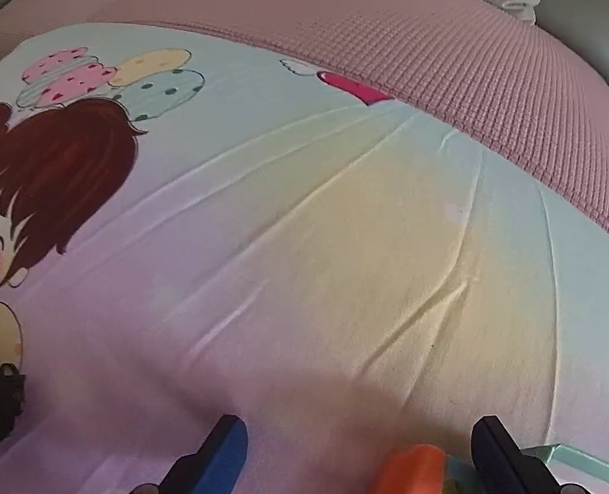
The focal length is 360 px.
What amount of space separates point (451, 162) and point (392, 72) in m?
0.118

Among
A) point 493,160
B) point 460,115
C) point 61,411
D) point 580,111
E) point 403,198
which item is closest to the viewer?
point 61,411

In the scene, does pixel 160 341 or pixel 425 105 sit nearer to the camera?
pixel 160 341

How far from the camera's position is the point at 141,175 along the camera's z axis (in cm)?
16.5

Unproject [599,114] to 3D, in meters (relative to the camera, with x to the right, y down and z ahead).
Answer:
(0.339, -0.188, 0.313)

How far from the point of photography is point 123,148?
0.576 ft

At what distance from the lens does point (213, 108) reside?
0.197m

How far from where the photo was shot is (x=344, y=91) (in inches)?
8.73

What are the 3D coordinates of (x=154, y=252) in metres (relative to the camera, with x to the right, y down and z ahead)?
(-0.063, 0.000, 0.143)

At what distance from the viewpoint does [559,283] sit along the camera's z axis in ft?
0.491

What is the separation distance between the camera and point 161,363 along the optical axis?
0.120 m

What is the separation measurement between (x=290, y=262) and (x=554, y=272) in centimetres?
13.2

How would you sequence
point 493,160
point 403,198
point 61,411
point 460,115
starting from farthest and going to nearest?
point 460,115, point 493,160, point 403,198, point 61,411

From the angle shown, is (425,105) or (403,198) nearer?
(403,198)

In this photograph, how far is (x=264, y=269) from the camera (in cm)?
14.2

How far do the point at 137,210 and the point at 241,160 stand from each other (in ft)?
0.178

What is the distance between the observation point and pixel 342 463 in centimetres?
10.5

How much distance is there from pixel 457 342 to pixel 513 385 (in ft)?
0.100

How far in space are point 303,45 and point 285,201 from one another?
7.54 inches

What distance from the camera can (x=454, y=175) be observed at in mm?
183

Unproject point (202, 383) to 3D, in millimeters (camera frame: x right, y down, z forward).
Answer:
(-37, 46, 118)

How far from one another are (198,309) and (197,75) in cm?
16.9
